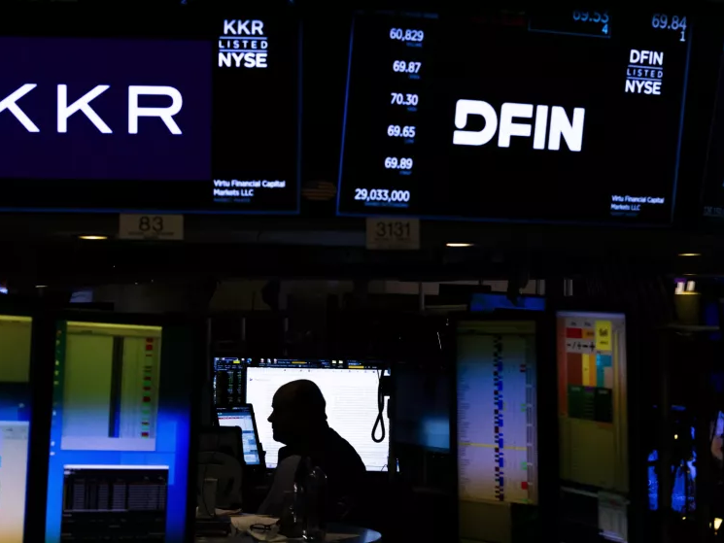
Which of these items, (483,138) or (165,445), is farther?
(483,138)

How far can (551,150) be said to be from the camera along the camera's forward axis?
4.06m

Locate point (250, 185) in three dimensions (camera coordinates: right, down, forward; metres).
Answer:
(-0.40, -0.31, 3.79)

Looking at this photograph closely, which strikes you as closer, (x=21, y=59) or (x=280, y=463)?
(x=21, y=59)

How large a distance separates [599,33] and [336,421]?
365 cm

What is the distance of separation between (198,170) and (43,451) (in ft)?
4.10

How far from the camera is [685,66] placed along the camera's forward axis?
4186mm

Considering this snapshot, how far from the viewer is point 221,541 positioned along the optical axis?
4028 mm

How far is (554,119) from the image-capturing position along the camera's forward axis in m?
4.04

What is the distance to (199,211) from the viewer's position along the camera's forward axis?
12.4 ft

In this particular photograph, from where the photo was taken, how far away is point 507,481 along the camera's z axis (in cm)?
400

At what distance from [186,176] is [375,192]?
701 millimetres

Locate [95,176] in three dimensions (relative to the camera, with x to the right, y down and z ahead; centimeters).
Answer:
(-95, -34, 371)

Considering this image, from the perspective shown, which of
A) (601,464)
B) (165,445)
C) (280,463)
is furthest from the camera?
(280,463)

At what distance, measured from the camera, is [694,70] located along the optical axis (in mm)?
4203

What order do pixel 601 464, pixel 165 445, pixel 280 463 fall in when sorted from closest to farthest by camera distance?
pixel 165 445
pixel 601 464
pixel 280 463

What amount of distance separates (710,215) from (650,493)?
122 centimetres

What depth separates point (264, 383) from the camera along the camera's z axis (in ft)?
22.8

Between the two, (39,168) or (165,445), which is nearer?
(165,445)

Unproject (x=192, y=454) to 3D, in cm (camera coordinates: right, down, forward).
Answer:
(-50, 54, 307)

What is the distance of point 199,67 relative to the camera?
374cm

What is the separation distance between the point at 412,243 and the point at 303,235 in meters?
0.67

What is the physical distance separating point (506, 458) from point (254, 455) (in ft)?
9.84
